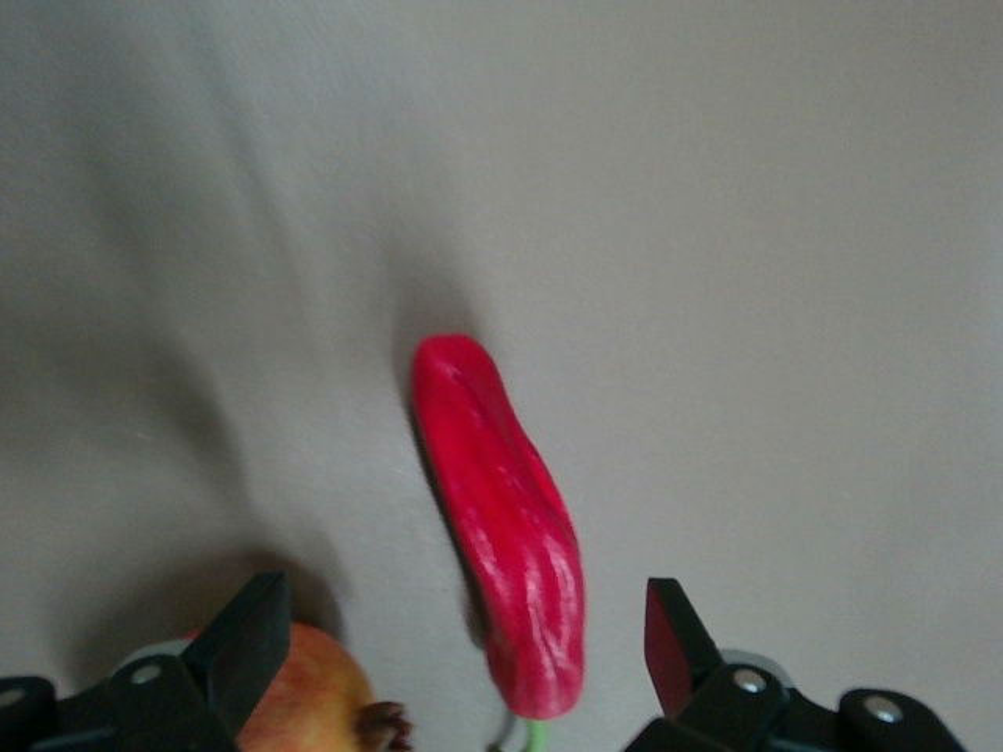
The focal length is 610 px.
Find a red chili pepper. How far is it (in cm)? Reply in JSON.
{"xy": [503, 502], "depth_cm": 18.2}
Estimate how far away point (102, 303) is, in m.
0.160
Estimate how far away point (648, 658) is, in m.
0.146
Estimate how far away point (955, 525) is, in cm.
30.2
